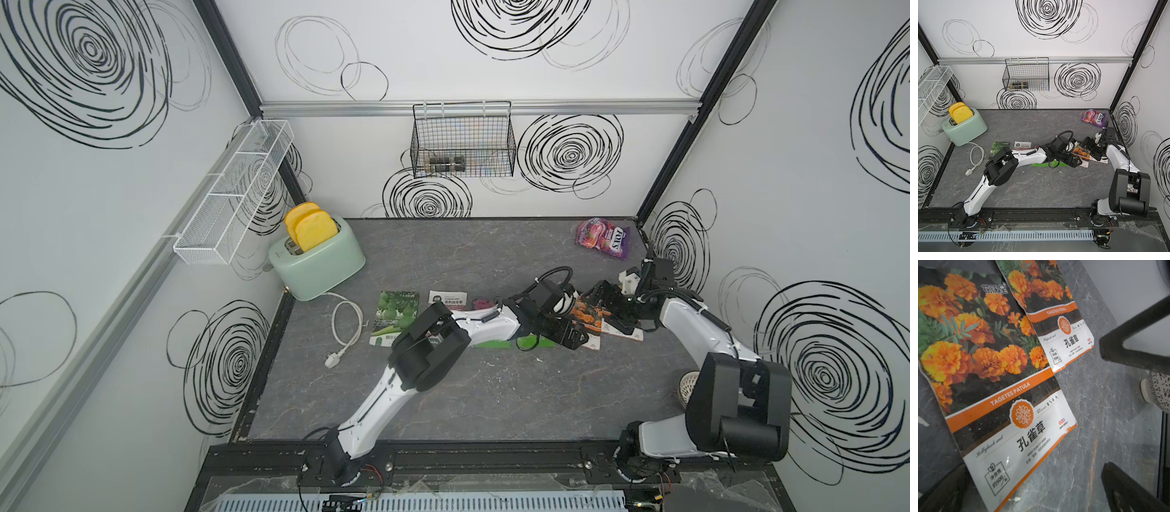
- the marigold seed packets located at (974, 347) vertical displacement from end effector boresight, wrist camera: up 2.5 in
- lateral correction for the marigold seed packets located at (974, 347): left
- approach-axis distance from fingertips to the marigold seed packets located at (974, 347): 2.3 in
